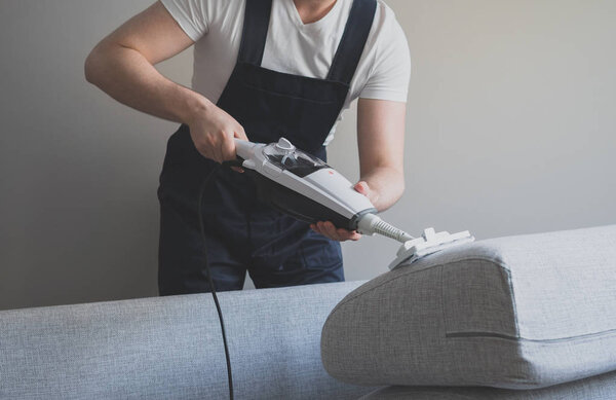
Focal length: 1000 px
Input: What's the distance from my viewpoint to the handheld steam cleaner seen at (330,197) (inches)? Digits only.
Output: 74.6
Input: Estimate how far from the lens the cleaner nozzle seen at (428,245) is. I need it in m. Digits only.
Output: 1.692
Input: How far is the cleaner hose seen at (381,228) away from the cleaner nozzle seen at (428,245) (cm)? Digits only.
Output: 14.3
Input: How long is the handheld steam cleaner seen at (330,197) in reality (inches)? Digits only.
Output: 19.4
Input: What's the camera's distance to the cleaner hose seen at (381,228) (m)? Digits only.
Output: 1.813
